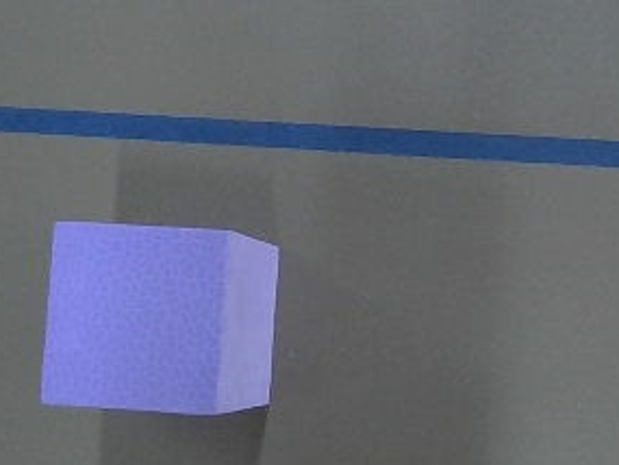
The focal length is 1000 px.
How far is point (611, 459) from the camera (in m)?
0.370
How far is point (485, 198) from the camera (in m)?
0.378
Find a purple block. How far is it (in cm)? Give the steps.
Location: (161, 311)
Opposite edges: (49, 311), (272, 326)
Size in pixels = √((272 - 49)² + (326 - 311)²) = 224 px
Real size ≈ 7.8 cm
Depth = focal length × real size / size in pixels = 1000 × 7.8 / 224 = 34.8 cm
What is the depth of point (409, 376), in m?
0.379
